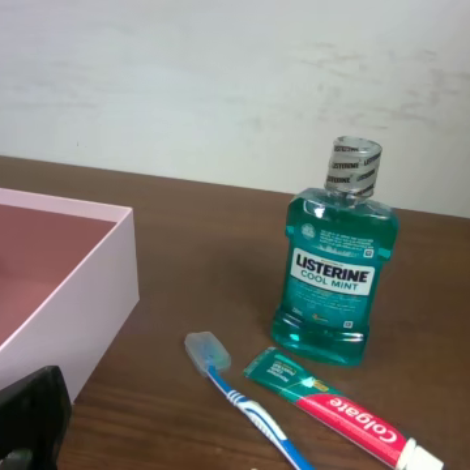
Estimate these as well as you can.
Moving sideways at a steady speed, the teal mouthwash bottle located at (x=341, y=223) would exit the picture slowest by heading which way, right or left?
Left
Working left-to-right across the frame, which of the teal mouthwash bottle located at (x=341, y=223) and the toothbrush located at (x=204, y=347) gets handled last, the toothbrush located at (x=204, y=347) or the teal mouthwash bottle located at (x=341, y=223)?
The teal mouthwash bottle
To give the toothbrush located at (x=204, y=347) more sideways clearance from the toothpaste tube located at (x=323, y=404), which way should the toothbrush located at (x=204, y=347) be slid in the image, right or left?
Left
